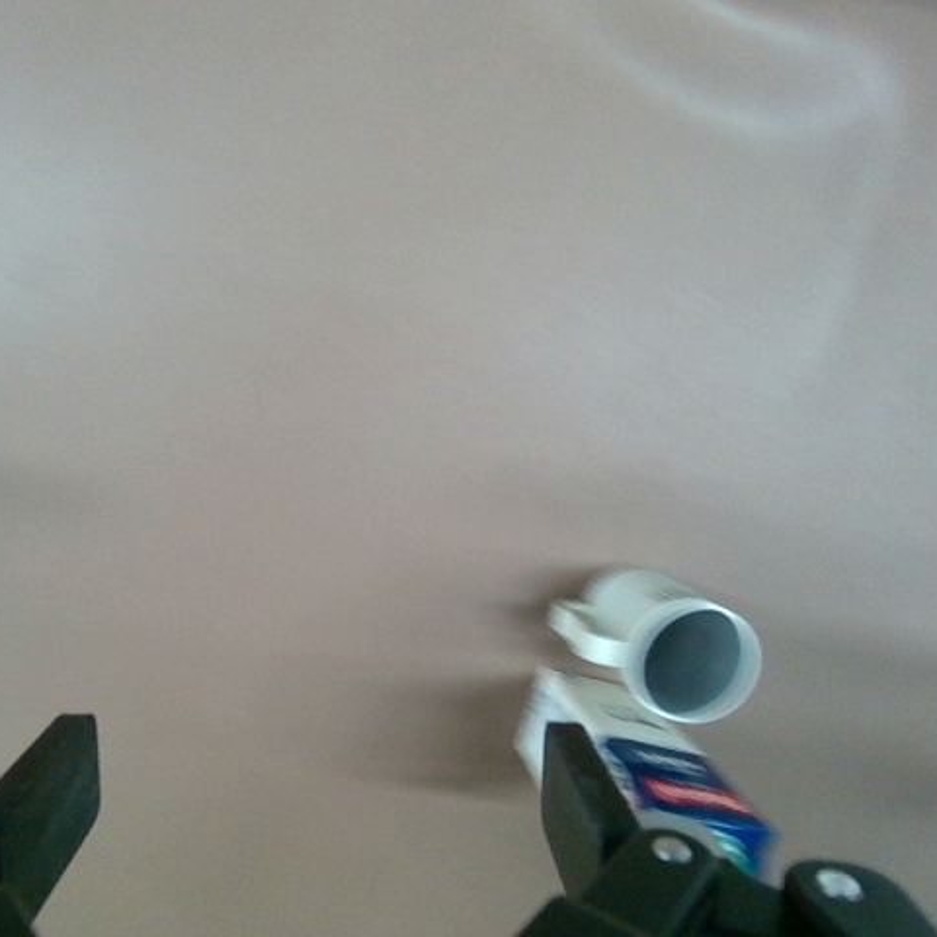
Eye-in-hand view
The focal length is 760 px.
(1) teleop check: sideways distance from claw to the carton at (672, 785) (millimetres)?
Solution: Right: 188 mm.
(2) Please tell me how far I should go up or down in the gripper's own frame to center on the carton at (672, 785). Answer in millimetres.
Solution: Down: 143 mm.
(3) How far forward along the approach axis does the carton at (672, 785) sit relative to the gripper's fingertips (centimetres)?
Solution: 26.6 cm.
